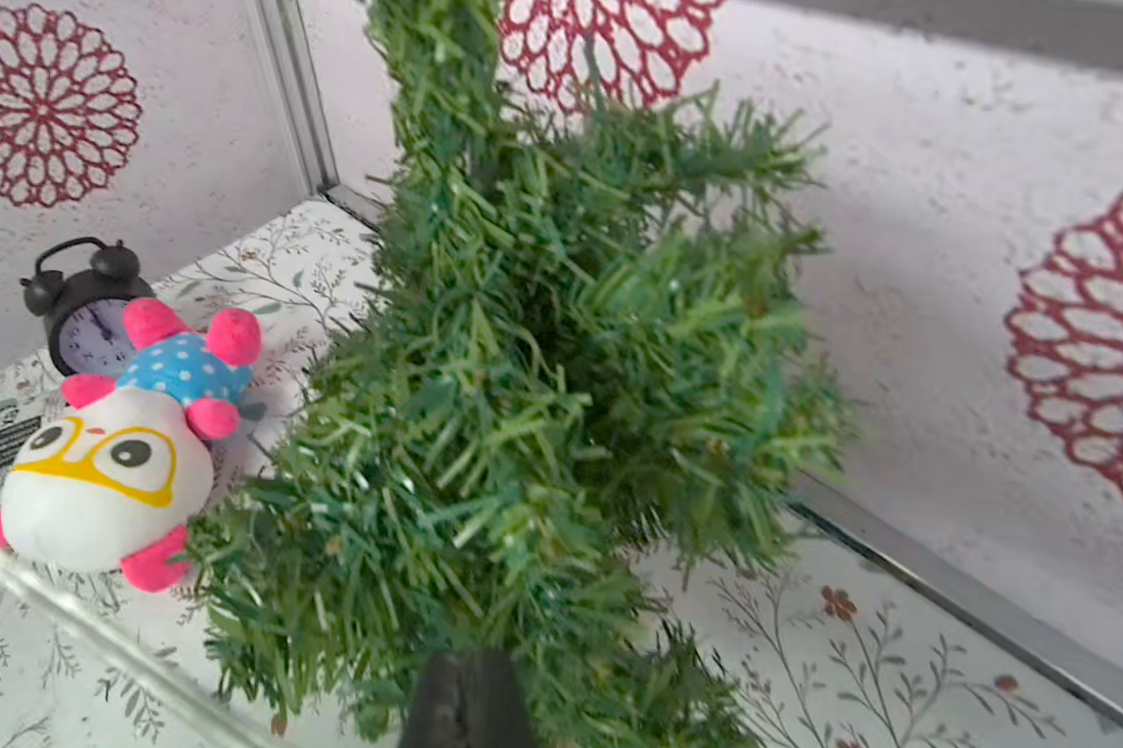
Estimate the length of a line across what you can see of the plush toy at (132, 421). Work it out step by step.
Real size ≈ 19.3 cm
Opposite edges: (77, 570), (173, 312)
Size in pixels = sqrt((173 - 77)^2 + (570 - 312)^2) = 275 px
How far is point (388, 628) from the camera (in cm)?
17.8
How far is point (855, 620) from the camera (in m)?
0.39
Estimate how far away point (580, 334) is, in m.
0.18
